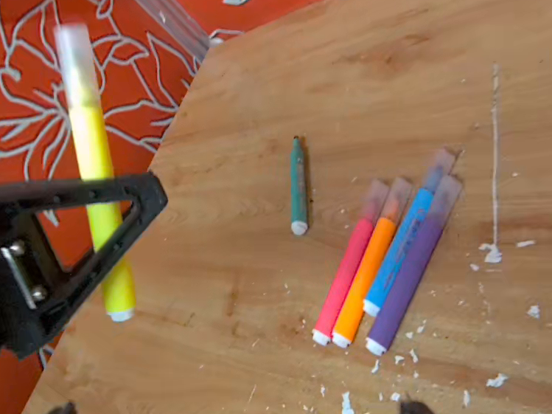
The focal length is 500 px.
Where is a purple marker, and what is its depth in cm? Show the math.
Pixel: (418, 254)
Edges: (373, 352), (454, 179)
Size in pixels = √((454 - 373)² + (352 - 179)²) = 191 px
Real size ≈ 13.5 cm
Distance = focal length · real size / size in pixels = 500 · 13.5 / 191 = 35.3 cm
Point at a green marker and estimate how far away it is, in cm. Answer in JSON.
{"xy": [295, 155], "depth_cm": 52.6}
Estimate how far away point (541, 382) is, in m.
0.273
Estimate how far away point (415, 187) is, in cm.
40.7
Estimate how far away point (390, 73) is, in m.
0.515
